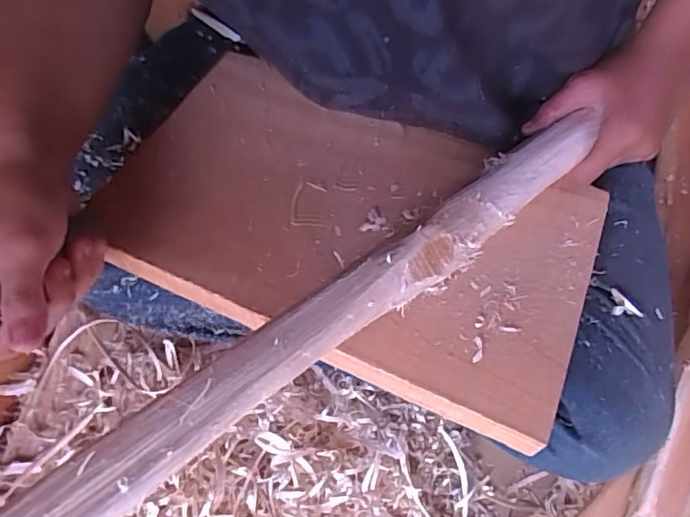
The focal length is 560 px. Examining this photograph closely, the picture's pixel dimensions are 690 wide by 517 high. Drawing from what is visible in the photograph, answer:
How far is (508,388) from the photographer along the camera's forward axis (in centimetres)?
32.9

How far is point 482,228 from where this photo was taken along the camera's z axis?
330mm

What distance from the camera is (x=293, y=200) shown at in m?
0.394

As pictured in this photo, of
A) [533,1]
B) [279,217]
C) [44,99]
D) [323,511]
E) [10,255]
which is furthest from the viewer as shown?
[323,511]

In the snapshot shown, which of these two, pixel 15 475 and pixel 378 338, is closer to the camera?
pixel 378 338

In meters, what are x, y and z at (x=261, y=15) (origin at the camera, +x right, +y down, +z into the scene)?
(-0.047, -0.138, 0.324)

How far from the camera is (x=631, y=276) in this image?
407 mm

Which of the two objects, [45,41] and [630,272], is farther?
[630,272]

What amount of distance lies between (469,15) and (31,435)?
0.545m

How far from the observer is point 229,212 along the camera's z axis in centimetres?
38.7

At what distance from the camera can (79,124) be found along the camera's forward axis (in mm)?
360

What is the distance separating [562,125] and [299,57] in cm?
19.4

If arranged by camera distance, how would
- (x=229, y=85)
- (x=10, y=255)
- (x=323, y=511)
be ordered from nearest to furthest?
(x=10, y=255)
(x=229, y=85)
(x=323, y=511)

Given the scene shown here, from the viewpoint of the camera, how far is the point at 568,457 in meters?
0.373

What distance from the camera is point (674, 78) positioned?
37.1 cm

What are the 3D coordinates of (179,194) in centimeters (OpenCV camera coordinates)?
(-11.2, -4.4, 39.2)

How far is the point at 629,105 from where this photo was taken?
1.277 feet

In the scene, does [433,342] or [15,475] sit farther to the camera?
[15,475]

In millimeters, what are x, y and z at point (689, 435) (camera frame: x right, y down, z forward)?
(289, 149, 451)

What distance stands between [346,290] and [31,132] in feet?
0.648

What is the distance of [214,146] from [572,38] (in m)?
0.253

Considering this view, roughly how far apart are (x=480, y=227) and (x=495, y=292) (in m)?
0.057

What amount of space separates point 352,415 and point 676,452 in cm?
29.7
